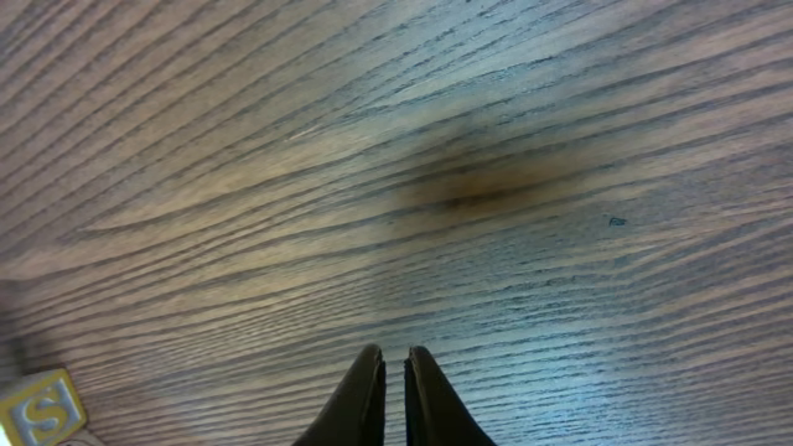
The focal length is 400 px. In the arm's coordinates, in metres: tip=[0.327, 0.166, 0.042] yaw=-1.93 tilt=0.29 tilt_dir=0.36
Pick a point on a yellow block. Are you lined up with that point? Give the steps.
Yellow block: pixel (42, 414)
Where the gripper would land: (420, 290)
Offset right in the image ≈ -0.170 m
Offset up in the image ≈ -0.071 m
Image right, in the arm's axes = (cos(yaw), sin(yaw)) = (cos(-1.93), sin(-1.93)) = (-0.352, -0.936)
Image up, in the arm's axes = (-sin(yaw), cos(yaw)) = (0.936, -0.352)
Move = offset right * image right + offset up * image up = -0.170 * (-0.352, -0.936) + (-0.071) * (0.936, -0.352) = (-0.007, 0.184) m
New position = tip + move = (0.327, 0.166) + (-0.007, 0.184) = (0.320, 0.350) m
Length of the move = sqrt((-0.007)^2 + 0.184^2) = 0.184 m
Lined up (within 0.02 m)? 0.184 >= 0.02, so no
